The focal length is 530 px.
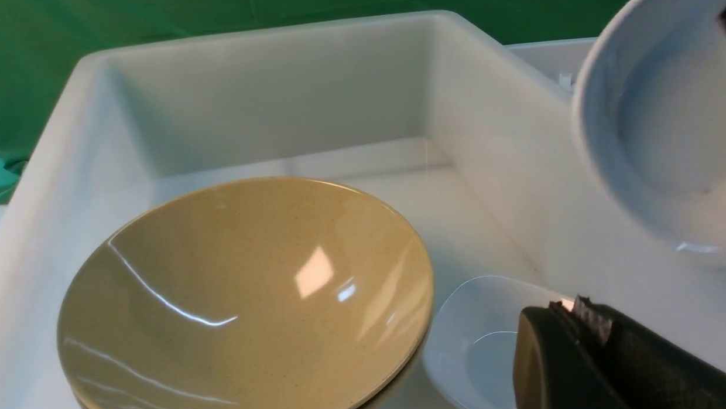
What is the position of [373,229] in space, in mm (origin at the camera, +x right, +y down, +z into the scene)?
(8, 20, 409)

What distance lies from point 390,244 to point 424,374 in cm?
9.6

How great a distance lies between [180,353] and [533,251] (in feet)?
0.995

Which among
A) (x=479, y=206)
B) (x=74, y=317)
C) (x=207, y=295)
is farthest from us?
(x=479, y=206)

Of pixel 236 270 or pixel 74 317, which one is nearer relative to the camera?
pixel 74 317

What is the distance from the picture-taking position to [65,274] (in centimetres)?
34.1

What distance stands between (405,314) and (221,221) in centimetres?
16.8

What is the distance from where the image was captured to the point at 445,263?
0.475 m

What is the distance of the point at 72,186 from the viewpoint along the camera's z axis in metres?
0.386

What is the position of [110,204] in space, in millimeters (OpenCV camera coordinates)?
(-216, 0, 455)

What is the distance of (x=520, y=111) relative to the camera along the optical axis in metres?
0.452

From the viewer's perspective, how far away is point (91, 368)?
0.297m

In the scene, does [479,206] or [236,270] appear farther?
[479,206]

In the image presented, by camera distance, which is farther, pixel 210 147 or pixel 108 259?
pixel 210 147

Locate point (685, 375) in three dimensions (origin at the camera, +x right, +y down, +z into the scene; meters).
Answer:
(0.054, 0.028, 0.088)

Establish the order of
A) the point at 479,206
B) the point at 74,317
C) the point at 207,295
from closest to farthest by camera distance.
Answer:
the point at 74,317 < the point at 207,295 < the point at 479,206

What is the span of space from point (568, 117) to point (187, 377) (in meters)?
0.326

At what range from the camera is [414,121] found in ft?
2.138

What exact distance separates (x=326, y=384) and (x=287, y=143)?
0.336 meters

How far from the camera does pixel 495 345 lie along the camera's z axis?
0.394 m

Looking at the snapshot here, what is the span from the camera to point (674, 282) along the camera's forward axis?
315 millimetres

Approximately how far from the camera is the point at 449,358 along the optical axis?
380mm

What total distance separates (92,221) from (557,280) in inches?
14.72
